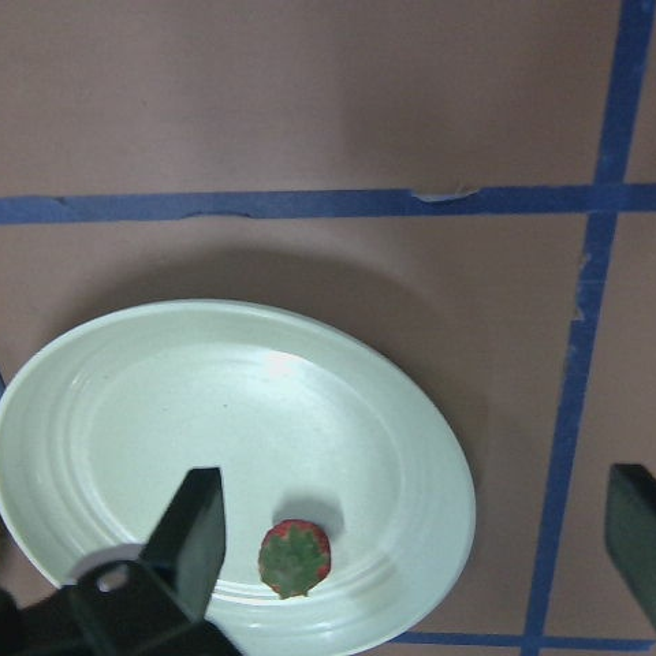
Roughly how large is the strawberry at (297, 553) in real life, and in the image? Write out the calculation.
Physical span: about 3.2 cm
Endpoints: (267, 584), (322, 529)
Span in the image = sqrt((322 - 267)^2 + (584 - 529)^2) = 78 px
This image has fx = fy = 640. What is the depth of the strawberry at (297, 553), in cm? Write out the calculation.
Distance from the camera = focal length * physical span / span in the image = 640 * 3.2 / 78 = 26.3 cm
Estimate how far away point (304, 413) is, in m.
0.254
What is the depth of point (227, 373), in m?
0.245
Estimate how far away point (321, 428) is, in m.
0.257
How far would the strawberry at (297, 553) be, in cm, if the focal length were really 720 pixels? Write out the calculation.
Distance from the camera = focal length * physical span / span in the image = 720 * 3.2 / 78 = 29.5 cm
